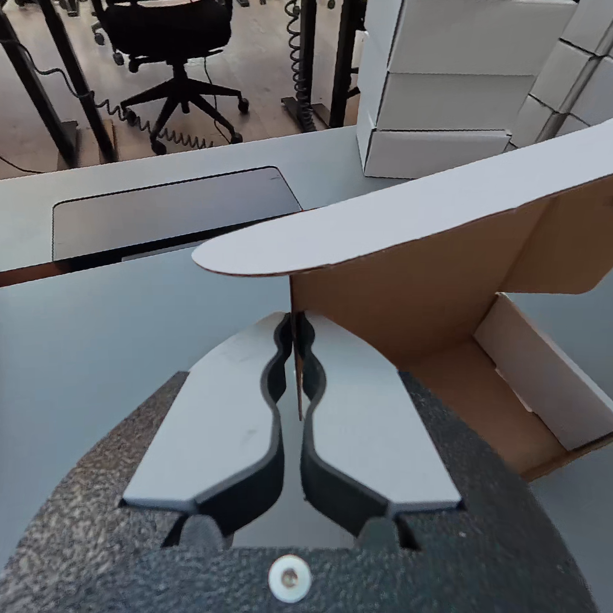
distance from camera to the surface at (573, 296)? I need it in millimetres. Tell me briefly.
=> 334 mm from the camera.
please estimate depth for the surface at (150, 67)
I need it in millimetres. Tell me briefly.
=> Approximately 2477 mm.
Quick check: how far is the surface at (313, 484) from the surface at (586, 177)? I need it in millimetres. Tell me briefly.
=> Approximately 126 mm.
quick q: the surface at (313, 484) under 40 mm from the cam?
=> no
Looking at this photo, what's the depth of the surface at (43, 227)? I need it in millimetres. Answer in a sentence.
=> It's roughly 351 mm from the lens.
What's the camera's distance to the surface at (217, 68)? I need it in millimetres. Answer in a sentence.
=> Its depth is about 2488 mm.
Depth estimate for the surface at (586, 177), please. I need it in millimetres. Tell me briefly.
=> Close to 117 mm.
